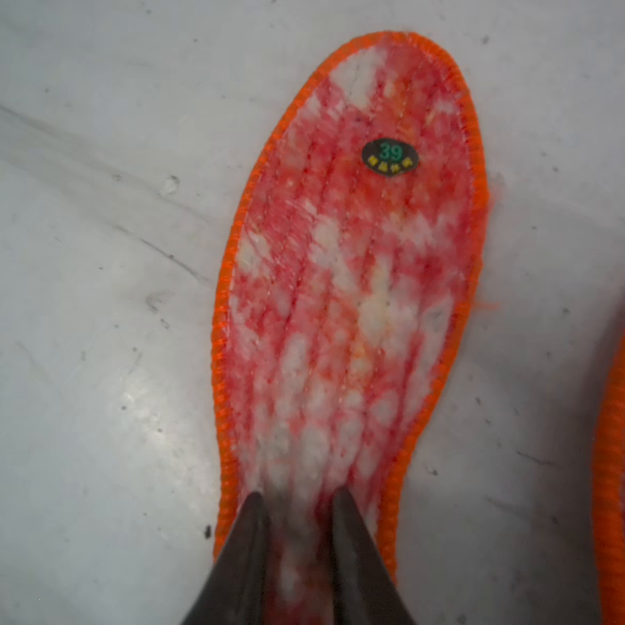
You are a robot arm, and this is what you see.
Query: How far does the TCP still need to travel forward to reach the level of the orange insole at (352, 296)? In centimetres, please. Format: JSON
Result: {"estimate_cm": 3.0}
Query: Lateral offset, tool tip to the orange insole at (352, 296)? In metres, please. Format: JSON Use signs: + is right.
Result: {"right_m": 0.015}
